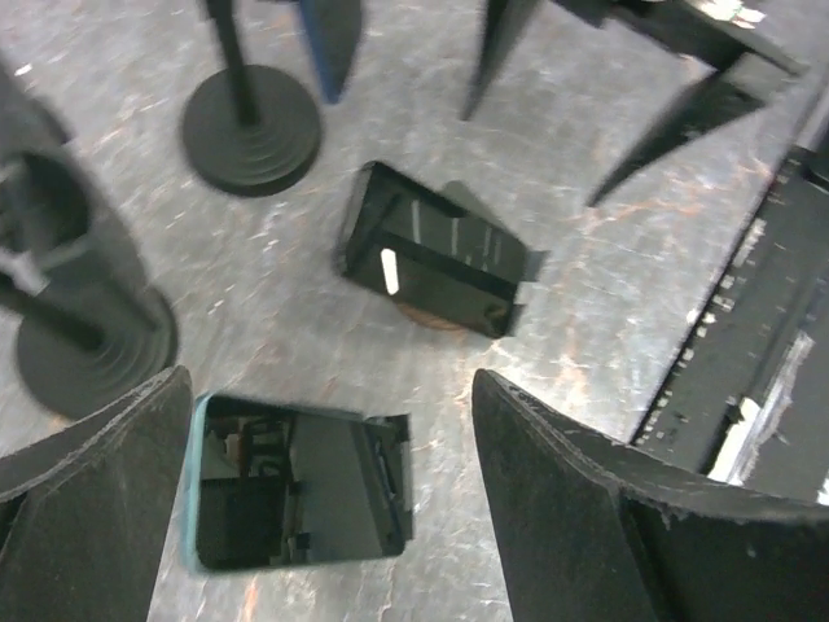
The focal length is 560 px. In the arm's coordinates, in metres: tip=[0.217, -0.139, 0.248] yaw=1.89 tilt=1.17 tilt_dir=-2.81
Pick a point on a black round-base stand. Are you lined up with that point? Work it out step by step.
Black round-base stand: pixel (77, 379)
Where the gripper would land, going straight down: (343, 429)
Error right in the image ~ -0.182 m
Error up in the image ~ 0.042 m
Image right, in the arm's axes = (cos(yaw), sin(yaw)) = (cos(1.89), sin(1.89)) = (-0.314, 0.949)
Image up, in the arm's axes = (-sin(yaw), cos(yaw)) = (-0.949, -0.314)
Move = error right * image right + error up * image up = -0.182 * (-0.314, 0.949) + 0.042 * (-0.949, -0.314) = (0.017, -0.186) m
Goal = tip + move = (0.217, -0.139) + (0.017, -0.186) = (0.234, -0.325) m
Distance to move = sqrt(0.017**2 + (-0.186)**2) = 0.187 m
Lined up (within 0.02 m)? 0.187 >= 0.02, so no
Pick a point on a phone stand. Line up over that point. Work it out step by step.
Phone stand: pixel (251, 123)
Where the gripper would land, going straight down: (343, 429)
Error right in the image ~ -0.068 m
Error up in the image ~ 0.233 m
Image right, in the arm's axes = (cos(yaw), sin(yaw)) = (cos(1.89), sin(1.89)) = (-0.314, 0.949)
Image up, in the arm's axes = (-sin(yaw), cos(yaw)) = (-0.949, -0.314)
Move = error right * image right + error up * image up = -0.068 * (-0.314, 0.949) + 0.233 * (-0.949, -0.314) = (-0.200, -0.138) m
Goal = tip + move = (0.217, -0.139) + (-0.200, -0.138) = (0.017, -0.277) m
Distance to move = sqrt((-0.200)**2 + (-0.138)**2) = 0.243 m
Lined up to begin with (within 0.02 m)? 0.243 >= 0.02, so no
